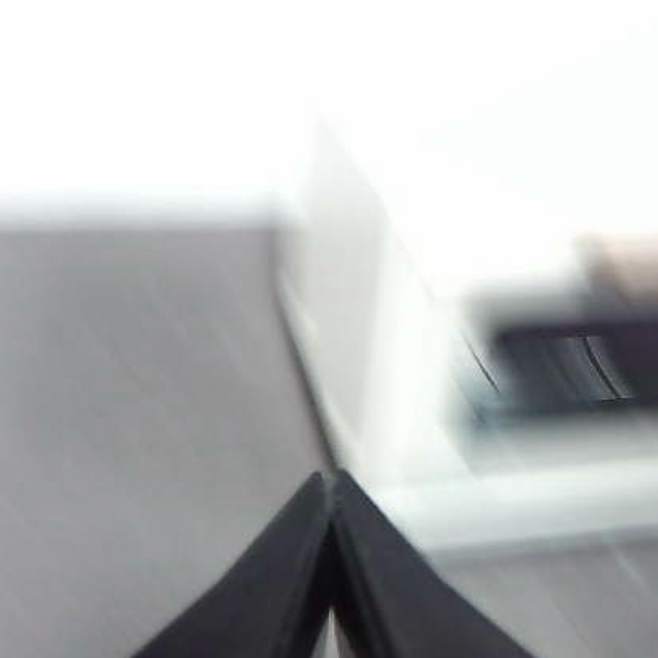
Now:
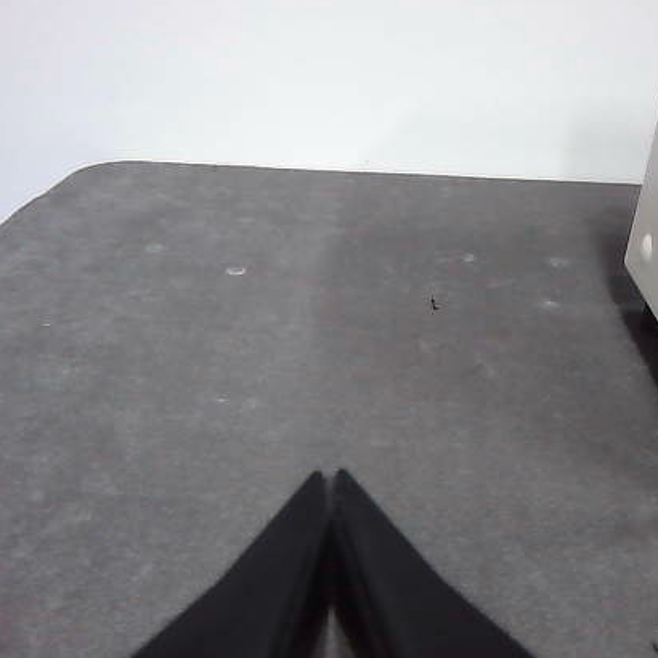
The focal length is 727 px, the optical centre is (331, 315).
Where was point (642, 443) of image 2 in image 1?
hidden
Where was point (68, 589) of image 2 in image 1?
out of view
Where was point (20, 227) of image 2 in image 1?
out of view
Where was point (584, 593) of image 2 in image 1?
hidden
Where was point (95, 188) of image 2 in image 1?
out of view
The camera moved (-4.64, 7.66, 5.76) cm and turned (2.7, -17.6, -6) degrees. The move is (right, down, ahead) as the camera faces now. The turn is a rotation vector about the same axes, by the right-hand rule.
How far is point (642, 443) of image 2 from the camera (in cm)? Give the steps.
Same point in image 1: hidden, so can't triangulate
Estimated depth ≈ 36.1 cm
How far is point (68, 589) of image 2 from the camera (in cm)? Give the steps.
Same point in image 1: out of view, so can't triangulate
Estimated depth ≈ 27.7 cm
